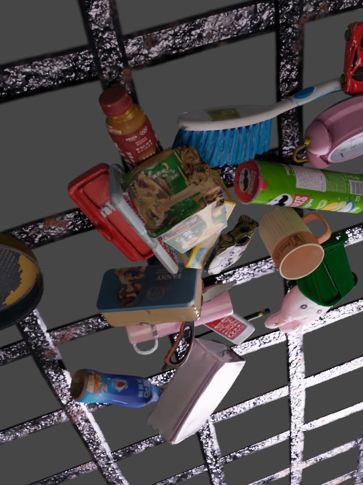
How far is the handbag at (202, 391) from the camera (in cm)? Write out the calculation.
Edges: (224, 344), (165, 440)
True span across the line of sight ≈ 23.1 cm
Apparent span = √((224 − 165)² + (440 − 344)²) = 113 px
Focal length ≈ 620 px
Distance from the camera = focal length × true span ÷ apparent span = 620 × 23.1 ÷ 113 = 126.7 cm
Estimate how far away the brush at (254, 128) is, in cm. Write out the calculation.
Edges: (178, 126), (342, 89)
True span across the line of sight ≈ 25.1 cm
Apparent span = √((342 − 178)² + (126 − 89)²) = 168 px
Distance from the camera = focal length × true span ÷ apparent span = 620 × 25.1 ÷ 168 = 92.6 cm
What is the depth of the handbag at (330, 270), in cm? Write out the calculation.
Edges: (347, 234), (304, 295)
True span across the line of sight ≈ 14.4 cm
Apparent span = √((347 − 304)² + (295 − 234)²) = 75 px
Distance from the camera = focal length × true span ÷ apparent span = 620 × 14.4 ÷ 75 = 119.0 cm
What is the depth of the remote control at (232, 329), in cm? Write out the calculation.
Edges: (209, 321), (243, 342)
True span across the line of sight ≈ 8.0 cm
Apparent span = √((243 − 209)² + (342 − 321)²) = 40 px
Distance from the camera = focal length × true span ÷ apparent span = 620 × 8.0 ÷ 40 = 124.0 cm
